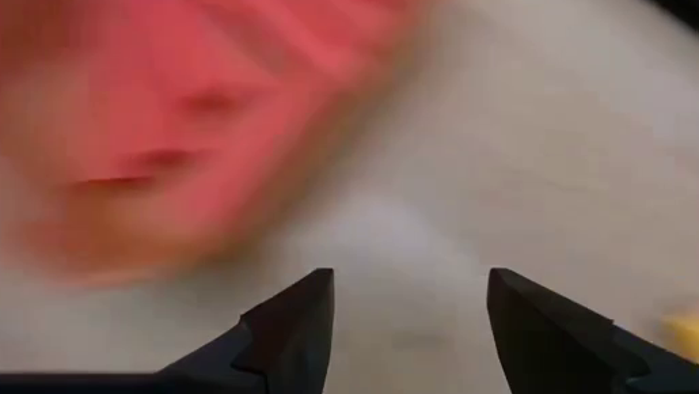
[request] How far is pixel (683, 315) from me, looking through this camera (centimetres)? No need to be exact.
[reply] 18 centimetres
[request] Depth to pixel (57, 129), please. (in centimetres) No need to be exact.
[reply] 19 centimetres
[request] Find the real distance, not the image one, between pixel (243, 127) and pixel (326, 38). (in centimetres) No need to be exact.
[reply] 5 centimetres
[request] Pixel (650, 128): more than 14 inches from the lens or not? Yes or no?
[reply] no
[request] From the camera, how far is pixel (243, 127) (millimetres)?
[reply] 187 millimetres
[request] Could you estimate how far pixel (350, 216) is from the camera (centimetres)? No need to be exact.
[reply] 19 centimetres
